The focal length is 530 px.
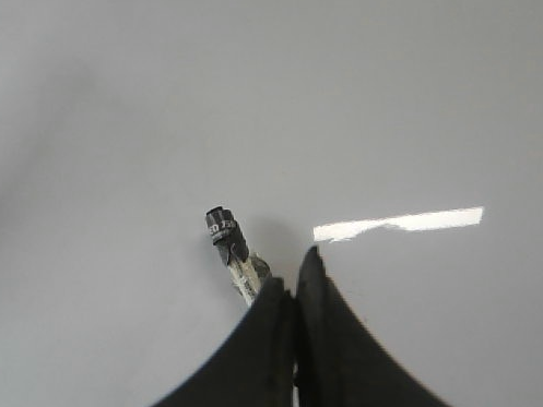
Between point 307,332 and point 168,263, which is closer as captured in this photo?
point 307,332

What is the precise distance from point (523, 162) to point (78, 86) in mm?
353

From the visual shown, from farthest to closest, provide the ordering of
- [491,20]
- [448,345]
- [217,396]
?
1. [491,20]
2. [448,345]
3. [217,396]

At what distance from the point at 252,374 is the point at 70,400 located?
1.207 feet

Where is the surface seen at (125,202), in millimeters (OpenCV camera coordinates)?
(-111, -1, 417)

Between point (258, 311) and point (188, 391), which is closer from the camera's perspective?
point (188, 391)

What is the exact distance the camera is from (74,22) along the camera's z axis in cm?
43.9

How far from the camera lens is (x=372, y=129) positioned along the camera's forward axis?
415mm

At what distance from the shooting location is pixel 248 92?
42.4cm

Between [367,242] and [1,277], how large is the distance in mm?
274

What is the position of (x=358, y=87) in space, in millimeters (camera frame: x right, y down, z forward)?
(69, -92, 420)

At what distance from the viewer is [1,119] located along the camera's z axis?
431 mm

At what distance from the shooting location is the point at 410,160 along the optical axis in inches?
16.13

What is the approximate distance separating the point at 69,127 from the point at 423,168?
0.277 m

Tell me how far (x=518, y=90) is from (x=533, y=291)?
0.156 m

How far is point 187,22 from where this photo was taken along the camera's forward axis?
0.435 m

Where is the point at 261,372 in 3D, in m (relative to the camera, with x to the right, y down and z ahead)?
(-0.001, 0.025, 0.079)

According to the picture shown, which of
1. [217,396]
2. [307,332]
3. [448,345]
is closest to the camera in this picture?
[217,396]

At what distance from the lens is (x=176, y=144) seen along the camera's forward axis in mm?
421

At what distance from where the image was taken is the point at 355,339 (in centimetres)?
8.9

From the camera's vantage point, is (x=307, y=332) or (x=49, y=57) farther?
(x=49, y=57)

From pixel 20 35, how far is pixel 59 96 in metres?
0.061

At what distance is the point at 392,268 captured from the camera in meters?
0.400
